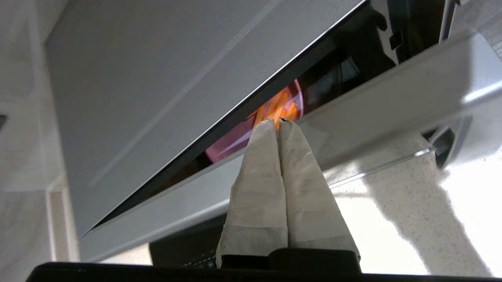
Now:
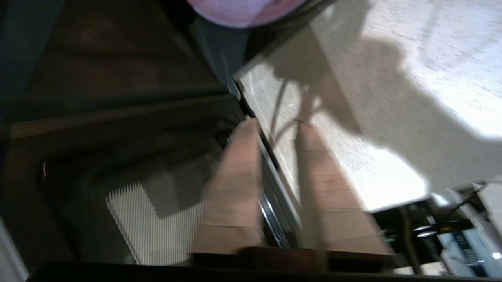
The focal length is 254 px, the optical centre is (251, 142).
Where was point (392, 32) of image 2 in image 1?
[337, 189]
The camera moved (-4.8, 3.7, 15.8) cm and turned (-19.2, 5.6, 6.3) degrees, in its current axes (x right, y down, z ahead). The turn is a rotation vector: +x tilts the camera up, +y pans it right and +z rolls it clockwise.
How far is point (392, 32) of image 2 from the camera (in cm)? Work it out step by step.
Match in image 1: (337, 189)
Lens distortion: small
With the camera's turn undone = (337, 189) rotated by (19.2, -5.6, -6.3) degrees = (310, 95)
Shift in x = 310 − 392 = -82 px
Pixels from centre = 310 − 251 = 59 px
Depth = (focal length × move right − pixels from centre × move ahead) ÷ shift = (254 × (-4.8) − 59 × 15.8) ÷ (-82) = (-1219.2 − 932.2) ÷ (-82) = -2151.4 ÷ (-82) = 26.2 cm
